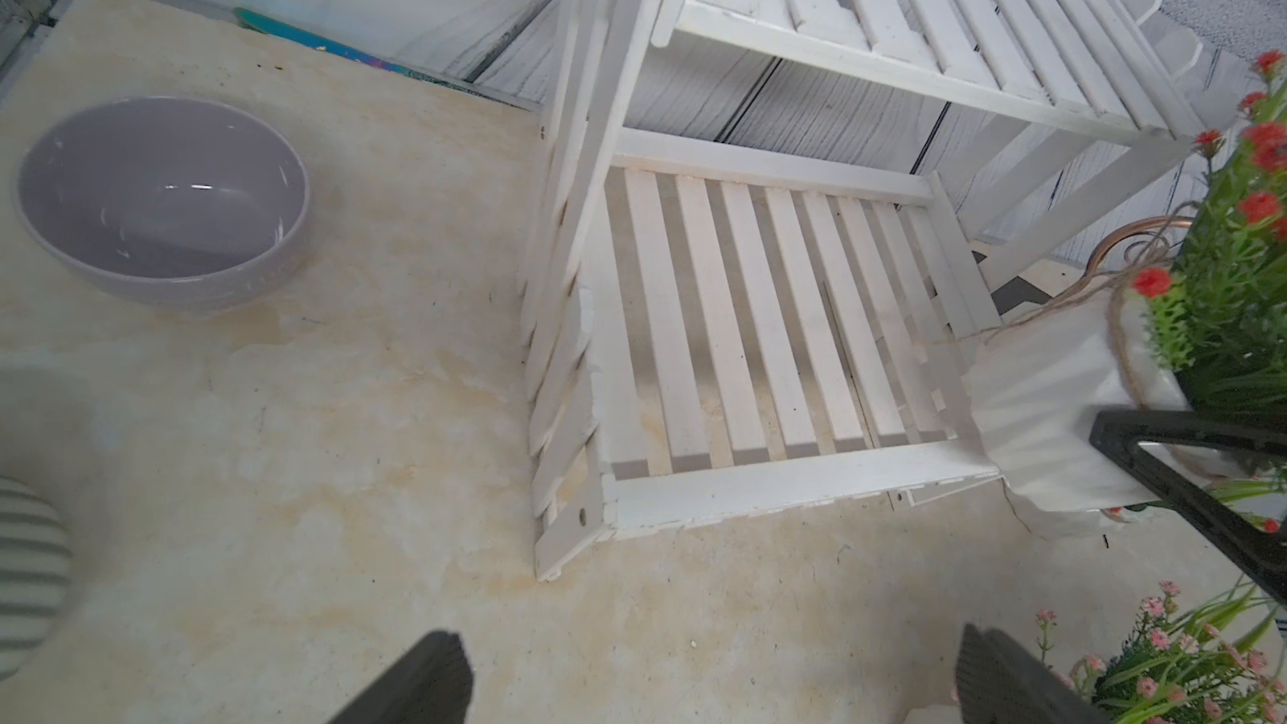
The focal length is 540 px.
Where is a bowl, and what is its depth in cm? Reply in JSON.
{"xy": [164, 194], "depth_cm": 30.9}
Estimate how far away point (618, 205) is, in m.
0.30
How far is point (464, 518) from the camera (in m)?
0.32
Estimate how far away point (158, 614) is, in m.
0.25
